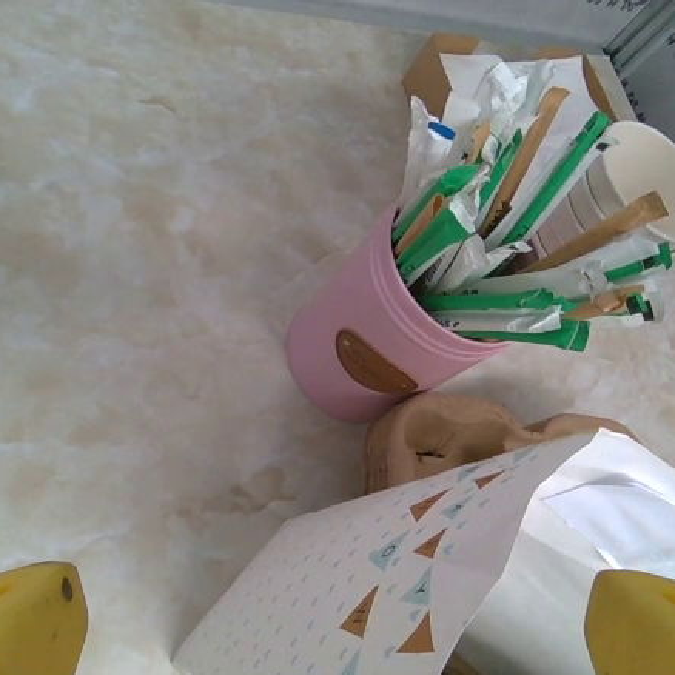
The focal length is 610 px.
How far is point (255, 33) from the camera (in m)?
0.54
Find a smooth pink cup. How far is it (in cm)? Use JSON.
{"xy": [364, 347], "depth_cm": 35.5}
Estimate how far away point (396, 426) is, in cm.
36.8
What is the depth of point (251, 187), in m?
0.48
